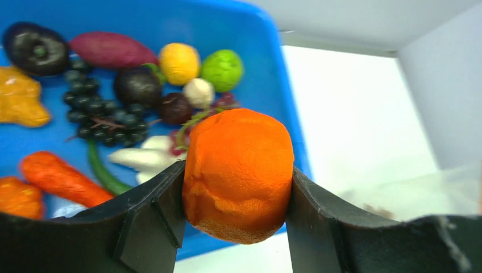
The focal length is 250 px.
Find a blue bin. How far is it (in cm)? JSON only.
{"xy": [215, 25], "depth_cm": 35.5}
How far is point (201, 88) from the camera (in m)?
0.36
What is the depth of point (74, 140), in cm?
30.6
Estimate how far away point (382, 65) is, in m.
0.73
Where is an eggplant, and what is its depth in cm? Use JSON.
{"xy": [36, 46], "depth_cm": 26.9}
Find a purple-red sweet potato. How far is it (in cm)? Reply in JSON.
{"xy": [107, 49], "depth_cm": 30.4}
